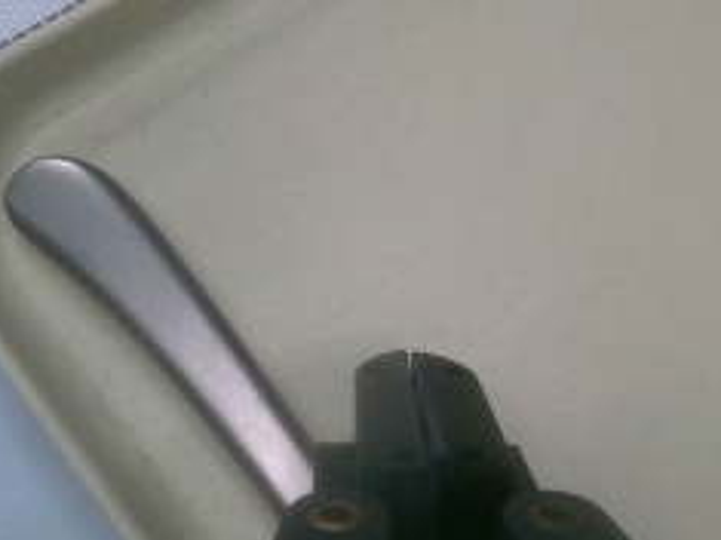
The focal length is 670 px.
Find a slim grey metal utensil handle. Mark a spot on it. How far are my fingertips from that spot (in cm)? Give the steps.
Where the fingertips would meet: at (400, 412), depth: about 11.4 cm
Slim grey metal utensil handle: at (75, 213), depth: about 12.1 cm
Forward = object depth - fingertip depth = 12.1 - 11.4 = 0.7 cm
Right of the fingertips: about -5.9 cm
Down from the fingertips: about -3.6 cm
Straight-line distance = sqrt(forward^2 + right^2 + down^2) = sqrt(0.7^2 + (-5.9)^2 + (-3.6)^2) = 6.9 cm
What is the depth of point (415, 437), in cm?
8.1
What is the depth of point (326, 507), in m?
0.07
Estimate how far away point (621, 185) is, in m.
0.13
